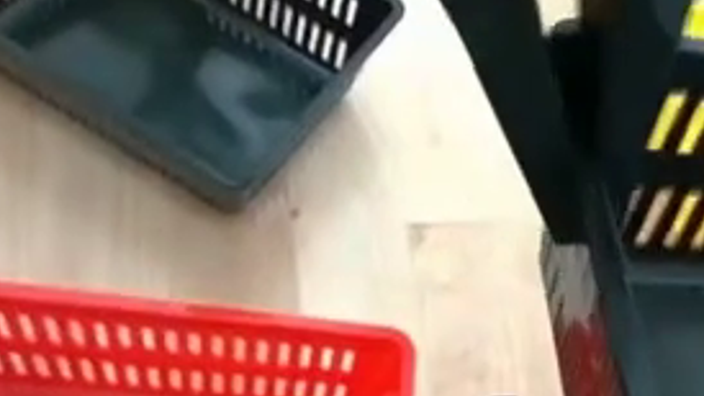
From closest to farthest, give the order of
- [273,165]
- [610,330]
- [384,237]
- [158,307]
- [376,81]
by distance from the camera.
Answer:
[610,330]
[158,307]
[273,165]
[384,237]
[376,81]

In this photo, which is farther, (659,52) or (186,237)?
(186,237)

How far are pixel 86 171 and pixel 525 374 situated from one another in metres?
0.19

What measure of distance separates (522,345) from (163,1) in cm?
21.7

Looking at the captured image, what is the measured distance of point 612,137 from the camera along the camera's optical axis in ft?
0.41

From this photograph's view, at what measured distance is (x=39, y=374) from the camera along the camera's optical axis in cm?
30.0

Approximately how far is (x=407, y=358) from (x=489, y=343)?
0.254 feet

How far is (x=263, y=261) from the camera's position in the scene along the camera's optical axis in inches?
13.46

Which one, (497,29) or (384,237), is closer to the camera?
(497,29)

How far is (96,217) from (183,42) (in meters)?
0.09

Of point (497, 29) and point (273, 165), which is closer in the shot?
point (497, 29)

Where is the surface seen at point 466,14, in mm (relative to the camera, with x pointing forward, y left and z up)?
(115, -16, 25)

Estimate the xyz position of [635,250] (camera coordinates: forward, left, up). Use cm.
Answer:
(17.6, -6.2, -1.1)

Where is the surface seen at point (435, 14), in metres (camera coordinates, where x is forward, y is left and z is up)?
(0.421, -0.043, 0.089)

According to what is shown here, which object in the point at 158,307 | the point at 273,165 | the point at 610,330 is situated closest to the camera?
the point at 610,330

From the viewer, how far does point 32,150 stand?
356 mm

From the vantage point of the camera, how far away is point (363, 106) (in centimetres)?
38.7

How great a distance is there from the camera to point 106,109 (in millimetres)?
326

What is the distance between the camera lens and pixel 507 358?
1.086 ft

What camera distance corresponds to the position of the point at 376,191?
0.36m

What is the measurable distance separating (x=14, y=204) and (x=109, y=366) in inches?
3.31

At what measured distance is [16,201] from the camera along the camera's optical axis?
344mm

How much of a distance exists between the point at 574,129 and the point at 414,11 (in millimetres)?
301
